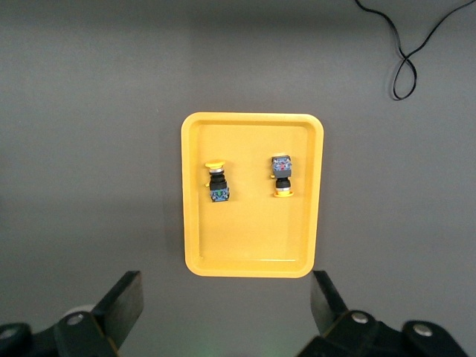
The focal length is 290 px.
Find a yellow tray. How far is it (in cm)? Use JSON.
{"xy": [255, 233], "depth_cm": 60.7}
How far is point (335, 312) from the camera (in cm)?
11.3
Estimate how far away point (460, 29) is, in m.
0.515
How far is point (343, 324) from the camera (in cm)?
10.1
